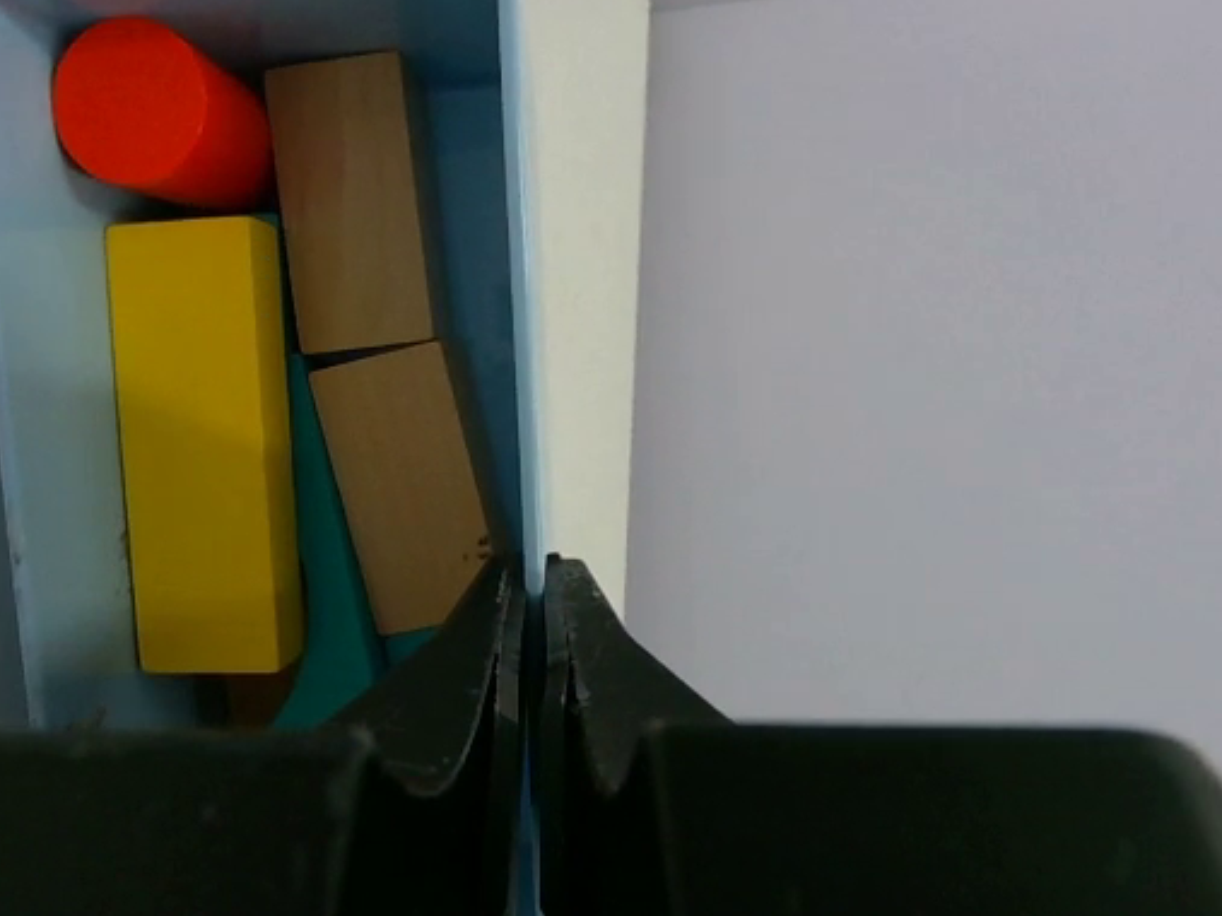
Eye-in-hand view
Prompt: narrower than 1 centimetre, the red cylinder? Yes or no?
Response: no

